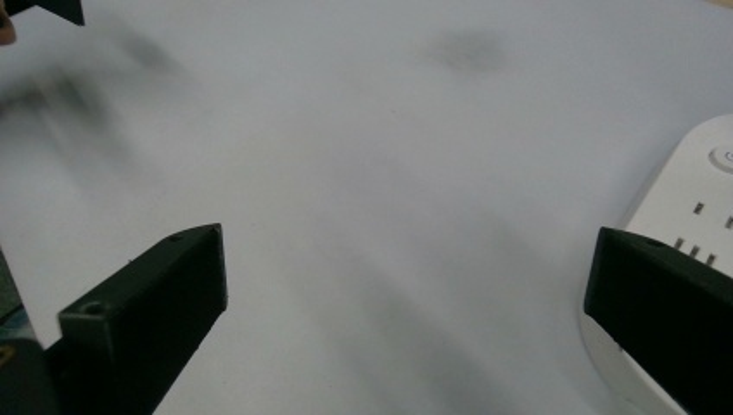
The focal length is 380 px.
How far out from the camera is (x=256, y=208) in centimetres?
24.3

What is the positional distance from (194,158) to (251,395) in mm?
171

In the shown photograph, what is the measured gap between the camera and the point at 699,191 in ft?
0.586

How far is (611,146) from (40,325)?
0.358m

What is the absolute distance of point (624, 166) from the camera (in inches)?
8.76

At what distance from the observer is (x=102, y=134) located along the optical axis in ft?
0.987

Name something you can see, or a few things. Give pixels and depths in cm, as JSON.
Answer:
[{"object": "strip", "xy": [683, 215], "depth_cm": 17.3}]

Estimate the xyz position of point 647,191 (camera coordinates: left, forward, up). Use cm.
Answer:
(-14.1, 18.6, 0.8)

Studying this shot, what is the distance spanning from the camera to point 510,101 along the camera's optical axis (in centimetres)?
26.2

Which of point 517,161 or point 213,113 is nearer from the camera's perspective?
point 517,161

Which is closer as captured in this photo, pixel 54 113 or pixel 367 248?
pixel 367 248

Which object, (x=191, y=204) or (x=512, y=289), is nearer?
(x=512, y=289)

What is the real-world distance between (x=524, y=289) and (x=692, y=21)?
258mm

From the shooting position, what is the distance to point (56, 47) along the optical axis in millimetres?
381

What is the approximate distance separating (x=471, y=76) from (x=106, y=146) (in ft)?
0.939

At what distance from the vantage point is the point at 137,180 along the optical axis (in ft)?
0.882

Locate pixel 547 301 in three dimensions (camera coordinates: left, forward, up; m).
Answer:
(-0.091, 0.189, -0.048)

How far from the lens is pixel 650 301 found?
0.239ft
